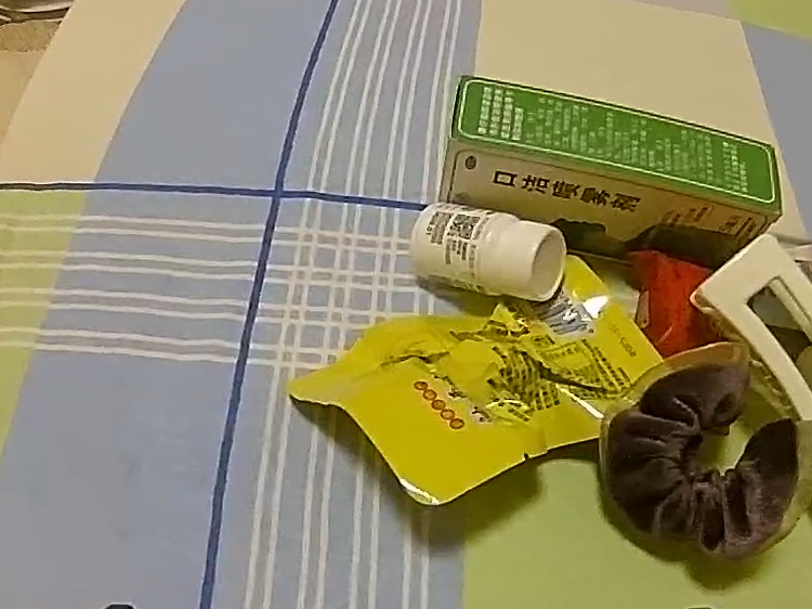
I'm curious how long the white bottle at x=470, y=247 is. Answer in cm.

5.1 cm.

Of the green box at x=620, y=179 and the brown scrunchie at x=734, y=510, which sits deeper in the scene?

The green box.

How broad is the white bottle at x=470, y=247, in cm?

2.6 cm.

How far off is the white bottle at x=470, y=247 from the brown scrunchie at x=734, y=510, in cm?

11.7 cm.

